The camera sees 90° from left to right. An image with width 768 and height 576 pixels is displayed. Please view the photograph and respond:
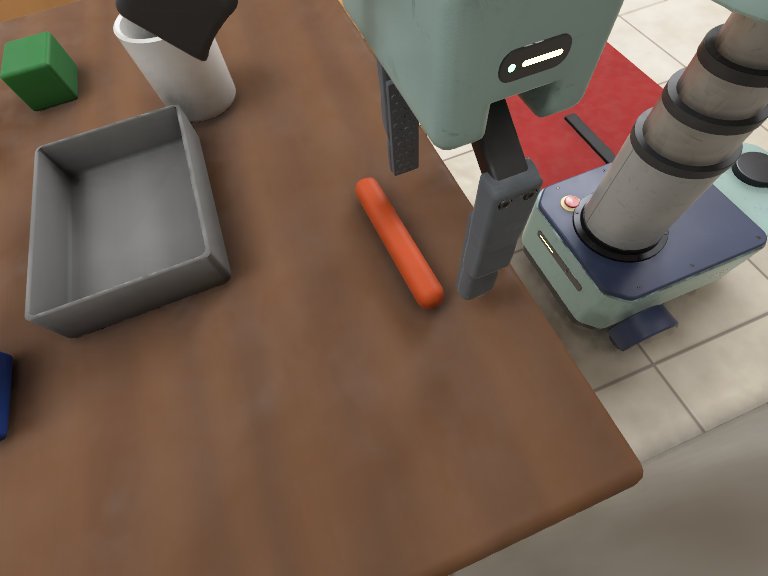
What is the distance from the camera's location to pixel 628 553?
40.3cm

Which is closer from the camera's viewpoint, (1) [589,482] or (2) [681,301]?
(1) [589,482]

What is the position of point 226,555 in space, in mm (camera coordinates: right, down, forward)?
(-70, 119, 172)

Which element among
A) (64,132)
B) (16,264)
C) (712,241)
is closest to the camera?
(16,264)

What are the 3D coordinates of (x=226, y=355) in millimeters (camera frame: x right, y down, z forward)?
(-88, 38, 215)

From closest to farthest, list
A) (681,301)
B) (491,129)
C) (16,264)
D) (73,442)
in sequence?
(491,129) < (73,442) < (16,264) < (681,301)

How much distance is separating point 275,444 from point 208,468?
3.4cm

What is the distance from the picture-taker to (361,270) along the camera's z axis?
9.21 inches

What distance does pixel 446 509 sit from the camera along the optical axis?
0.569 feet

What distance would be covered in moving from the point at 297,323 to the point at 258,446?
0.07m

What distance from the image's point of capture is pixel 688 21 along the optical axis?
5.127ft

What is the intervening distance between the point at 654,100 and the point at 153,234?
168.3 centimetres

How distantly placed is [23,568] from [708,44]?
32.94 inches

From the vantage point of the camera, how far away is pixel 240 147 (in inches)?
11.46

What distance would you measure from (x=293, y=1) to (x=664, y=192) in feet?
2.12

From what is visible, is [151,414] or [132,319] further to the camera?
[132,319]

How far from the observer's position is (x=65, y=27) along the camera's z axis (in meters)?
0.39

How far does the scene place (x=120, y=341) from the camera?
22.4 centimetres

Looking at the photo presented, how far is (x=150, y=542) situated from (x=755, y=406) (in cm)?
121.3

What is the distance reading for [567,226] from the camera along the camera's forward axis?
87.5cm

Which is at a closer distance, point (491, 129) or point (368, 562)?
point (491, 129)

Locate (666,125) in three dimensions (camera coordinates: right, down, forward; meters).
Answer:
(0.439, -0.253, 0.601)

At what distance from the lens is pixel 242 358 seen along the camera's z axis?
214 mm
